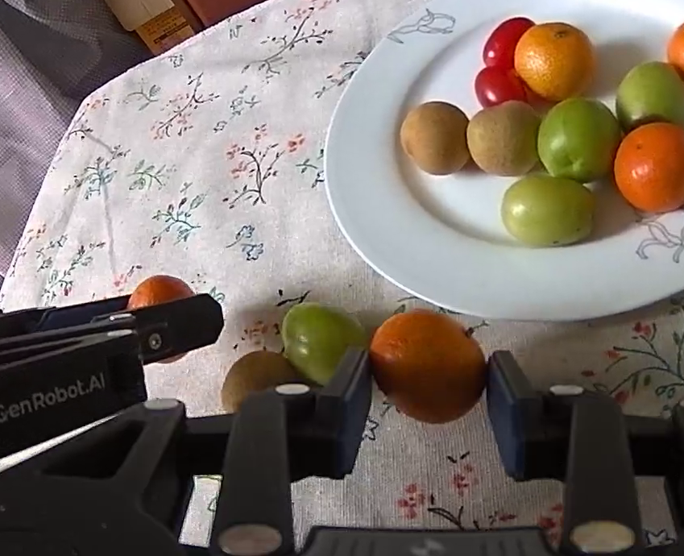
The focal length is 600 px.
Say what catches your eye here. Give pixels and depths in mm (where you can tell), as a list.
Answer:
- brown kiwi (258,375)
- green plum (319,342): 197 mm

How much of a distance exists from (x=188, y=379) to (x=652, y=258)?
7.29 inches

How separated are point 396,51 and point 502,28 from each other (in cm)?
5.8

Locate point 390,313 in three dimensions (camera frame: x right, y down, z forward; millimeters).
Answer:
(17, 13, 216)

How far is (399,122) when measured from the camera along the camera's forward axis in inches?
10.07

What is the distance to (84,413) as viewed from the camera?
13.4cm

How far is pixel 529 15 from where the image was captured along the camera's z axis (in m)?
0.26

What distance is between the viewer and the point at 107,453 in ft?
0.28

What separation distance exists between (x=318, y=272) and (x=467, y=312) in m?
0.07

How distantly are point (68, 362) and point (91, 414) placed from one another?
0.56 inches

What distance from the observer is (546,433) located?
0.308 ft

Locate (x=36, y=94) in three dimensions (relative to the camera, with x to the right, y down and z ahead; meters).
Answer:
(-0.311, -0.172, 0.524)

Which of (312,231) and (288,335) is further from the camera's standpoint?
(312,231)

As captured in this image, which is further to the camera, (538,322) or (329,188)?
(329,188)

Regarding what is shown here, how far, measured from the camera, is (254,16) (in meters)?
0.38

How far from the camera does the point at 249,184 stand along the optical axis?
29.7 centimetres

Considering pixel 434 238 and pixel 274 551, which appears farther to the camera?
pixel 434 238

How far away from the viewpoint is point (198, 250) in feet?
0.94
